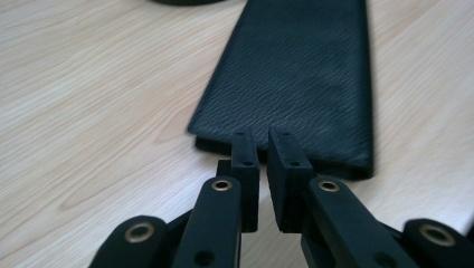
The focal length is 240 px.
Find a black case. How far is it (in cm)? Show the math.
Pixel: (290, 82)
Edges: (206, 89), (370, 89)
Size in the image = 370 − 206 = 164 px
Physical size ≈ 10.5 cm
Distance = focal length × physical size / size in the image = 240 × 10.5 / 164 = 15.4 cm
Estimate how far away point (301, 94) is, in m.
0.15
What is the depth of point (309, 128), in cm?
12.5
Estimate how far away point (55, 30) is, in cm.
22.9
